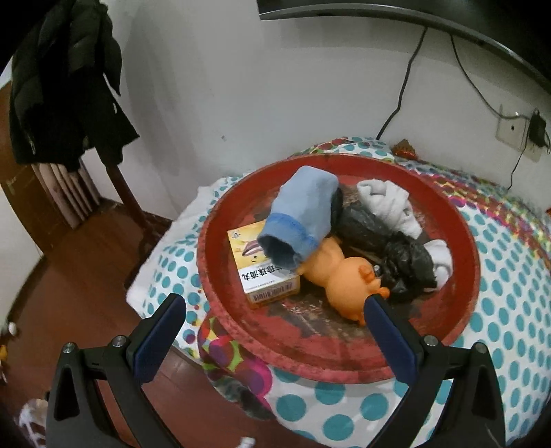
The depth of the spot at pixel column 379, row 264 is 162 mm.
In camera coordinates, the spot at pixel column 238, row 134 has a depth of 576 mm.
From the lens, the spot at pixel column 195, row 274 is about 372 mm away.
